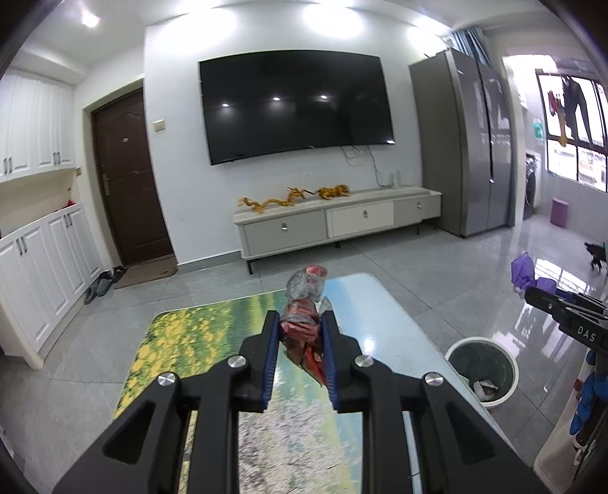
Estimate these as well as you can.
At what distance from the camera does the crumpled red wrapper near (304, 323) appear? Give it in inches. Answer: 4.2 in
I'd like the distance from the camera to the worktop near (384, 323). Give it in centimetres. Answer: 41.1 cm
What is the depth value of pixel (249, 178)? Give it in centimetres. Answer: 170.7 cm
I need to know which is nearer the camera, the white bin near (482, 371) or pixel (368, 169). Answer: the white bin near (482, 371)
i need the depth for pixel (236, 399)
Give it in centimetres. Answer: 6.4 cm
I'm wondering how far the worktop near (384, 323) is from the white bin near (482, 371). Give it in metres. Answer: 0.475 m
